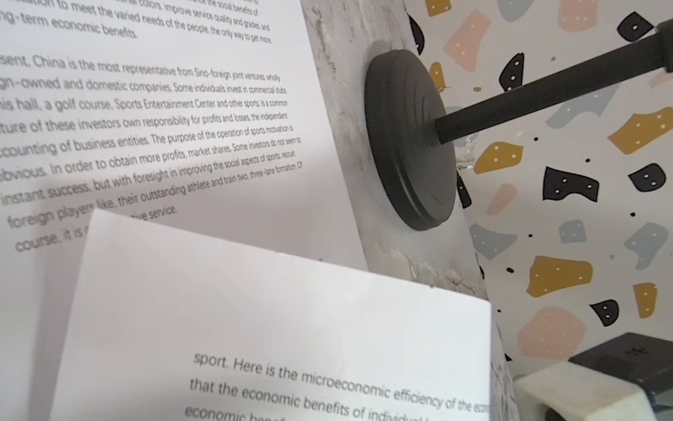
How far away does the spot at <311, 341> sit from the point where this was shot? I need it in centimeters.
Looks like 12.8 centimeters.
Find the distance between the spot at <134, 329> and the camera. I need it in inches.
Estimated at 3.9 inches.
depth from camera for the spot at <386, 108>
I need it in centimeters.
Close to 28.7 centimeters.
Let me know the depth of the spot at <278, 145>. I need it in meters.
0.195 meters, roughly.
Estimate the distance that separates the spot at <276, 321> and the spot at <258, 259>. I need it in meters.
Roughly 0.017 meters.
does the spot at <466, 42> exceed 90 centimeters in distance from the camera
No
